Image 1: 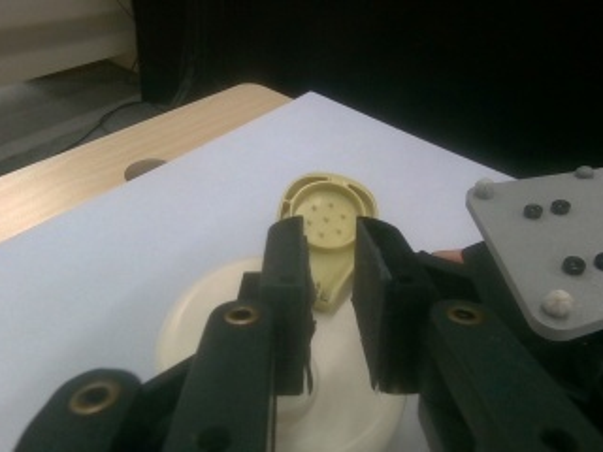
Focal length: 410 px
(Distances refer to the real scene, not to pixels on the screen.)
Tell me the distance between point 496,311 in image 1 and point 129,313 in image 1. Straight-line distance, point 496,311 in image 1 to point 129,313 in image 1: 21.3 centimetres.
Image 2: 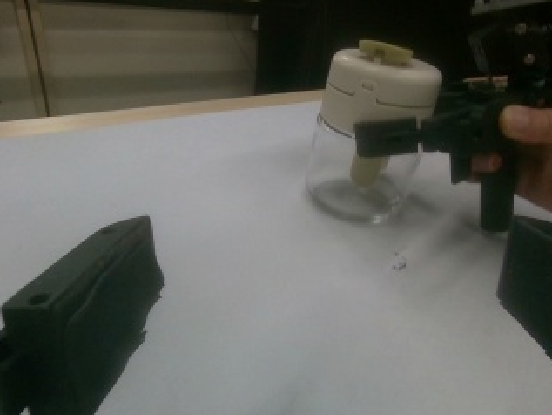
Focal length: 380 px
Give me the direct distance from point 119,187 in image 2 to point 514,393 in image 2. The direct distance between point 119,187 in image 2 and point 514,393 in image 2 works out to 28.5 centimetres.
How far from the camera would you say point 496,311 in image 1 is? The distance from the camera to point 496,311 in image 1 is 11.1 centimetres.
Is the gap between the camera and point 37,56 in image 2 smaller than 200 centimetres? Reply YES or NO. YES
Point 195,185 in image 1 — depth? The camera sees point 195,185 in image 1 at a depth of 35.2 centimetres.
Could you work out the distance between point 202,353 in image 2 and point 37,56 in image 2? Measured point to point, point 202,353 in image 2 and point 37,56 in image 2 are 140.8 centimetres apart.
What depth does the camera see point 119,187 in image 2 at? The z-distance from the camera to point 119,187 in image 2 is 29.5 centimetres.
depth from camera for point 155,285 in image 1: Along the camera's viewing axis, point 155,285 in image 1 is 26.8 centimetres out.
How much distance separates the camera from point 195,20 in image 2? The camera's distance to point 195,20 in image 2 comes out to 150.9 centimetres.
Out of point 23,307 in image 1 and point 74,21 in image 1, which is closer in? Out of point 23,307 in image 1 and point 74,21 in image 1, closest to the camera is point 23,307 in image 1.
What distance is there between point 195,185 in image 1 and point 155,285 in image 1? Going straight from point 195,185 in image 1 to point 155,285 in image 1 covers 11.2 centimetres.
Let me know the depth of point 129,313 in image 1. Along the camera's viewing axis, point 129,313 in image 1 is 24.9 centimetres out.
